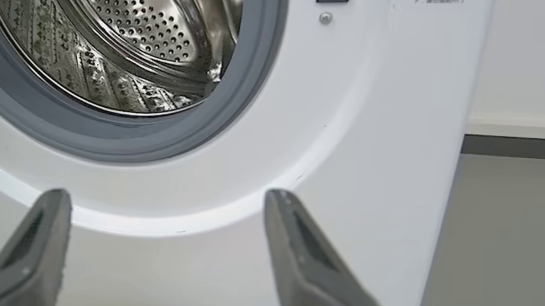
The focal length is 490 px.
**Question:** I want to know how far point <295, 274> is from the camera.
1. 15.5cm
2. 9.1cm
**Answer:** 2. 9.1cm

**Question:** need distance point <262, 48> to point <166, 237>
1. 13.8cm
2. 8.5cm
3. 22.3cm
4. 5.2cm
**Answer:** 3. 22.3cm

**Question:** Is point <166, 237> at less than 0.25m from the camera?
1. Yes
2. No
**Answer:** 2. No

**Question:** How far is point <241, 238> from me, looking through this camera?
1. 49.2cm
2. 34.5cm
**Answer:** 1. 49.2cm

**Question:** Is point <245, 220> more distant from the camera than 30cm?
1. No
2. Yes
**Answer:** 2. Yes

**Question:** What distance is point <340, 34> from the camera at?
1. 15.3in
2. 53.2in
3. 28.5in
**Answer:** 1. 15.3in

